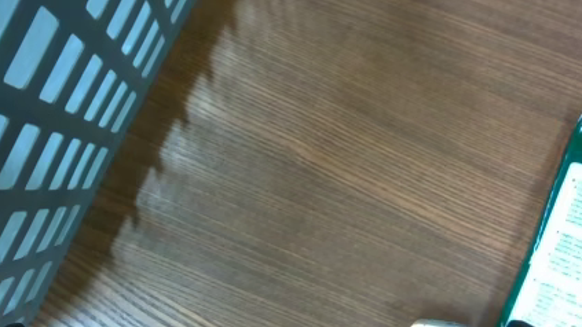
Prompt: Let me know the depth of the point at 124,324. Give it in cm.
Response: 29.1 cm.

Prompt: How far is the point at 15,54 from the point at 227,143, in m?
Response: 0.166 m.

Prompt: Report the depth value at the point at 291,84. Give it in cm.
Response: 31.1 cm.

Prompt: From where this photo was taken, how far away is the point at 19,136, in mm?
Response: 173 mm.

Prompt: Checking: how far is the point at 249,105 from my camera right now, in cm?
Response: 30.9 cm.

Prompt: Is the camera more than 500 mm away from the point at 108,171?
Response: No.

